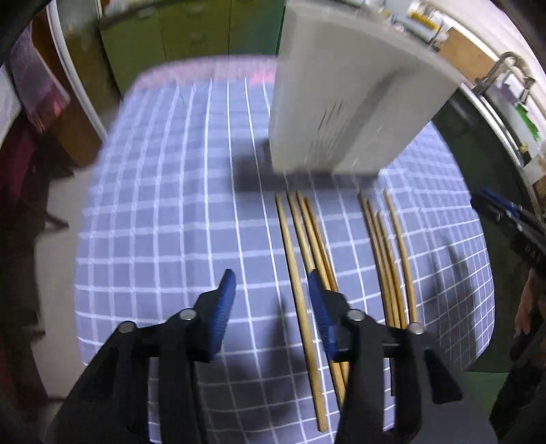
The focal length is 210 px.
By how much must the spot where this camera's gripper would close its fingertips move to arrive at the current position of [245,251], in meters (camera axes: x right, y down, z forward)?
(-0.022, -0.011, 0.052)

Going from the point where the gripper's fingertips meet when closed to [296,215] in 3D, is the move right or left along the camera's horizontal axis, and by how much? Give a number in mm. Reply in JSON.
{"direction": "right", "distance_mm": 24}

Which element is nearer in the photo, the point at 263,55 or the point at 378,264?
the point at 378,264

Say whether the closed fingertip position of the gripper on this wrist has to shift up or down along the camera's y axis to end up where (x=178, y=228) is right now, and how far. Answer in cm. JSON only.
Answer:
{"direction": "up", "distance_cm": 3.0}

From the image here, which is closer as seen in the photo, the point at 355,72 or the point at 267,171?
the point at 355,72

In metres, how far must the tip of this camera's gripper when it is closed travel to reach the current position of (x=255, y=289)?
0.048

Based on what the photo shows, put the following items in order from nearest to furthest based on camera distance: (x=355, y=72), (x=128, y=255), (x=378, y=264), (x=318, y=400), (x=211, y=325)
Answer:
(x=211, y=325), (x=355, y=72), (x=318, y=400), (x=128, y=255), (x=378, y=264)

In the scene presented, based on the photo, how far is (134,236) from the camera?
0.570 ft

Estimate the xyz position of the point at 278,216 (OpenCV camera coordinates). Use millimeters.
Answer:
(7, -7, 198)

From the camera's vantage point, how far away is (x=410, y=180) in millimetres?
239

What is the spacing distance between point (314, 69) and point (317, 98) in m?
0.025

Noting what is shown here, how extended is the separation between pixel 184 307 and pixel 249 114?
0.232 m

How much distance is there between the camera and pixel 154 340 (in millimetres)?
66

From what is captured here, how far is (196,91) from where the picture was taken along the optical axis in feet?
0.838

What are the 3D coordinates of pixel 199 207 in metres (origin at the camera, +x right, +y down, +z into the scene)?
(-0.068, -0.015, 0.192)

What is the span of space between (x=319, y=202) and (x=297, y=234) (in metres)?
0.042

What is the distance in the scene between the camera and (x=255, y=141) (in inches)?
8.98

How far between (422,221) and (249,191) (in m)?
0.217

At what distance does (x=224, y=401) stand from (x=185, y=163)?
239 mm

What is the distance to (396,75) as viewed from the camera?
9.3cm

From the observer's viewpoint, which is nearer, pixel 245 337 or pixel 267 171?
pixel 245 337

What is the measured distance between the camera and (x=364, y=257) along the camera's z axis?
193 millimetres

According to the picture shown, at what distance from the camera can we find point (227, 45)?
110.8 centimetres

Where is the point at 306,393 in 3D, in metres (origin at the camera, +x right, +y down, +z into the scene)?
(0.031, 0.151, 0.141)

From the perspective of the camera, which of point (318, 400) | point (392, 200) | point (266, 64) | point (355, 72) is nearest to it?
point (355, 72)

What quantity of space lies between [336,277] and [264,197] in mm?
102

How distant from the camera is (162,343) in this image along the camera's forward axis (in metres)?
0.060
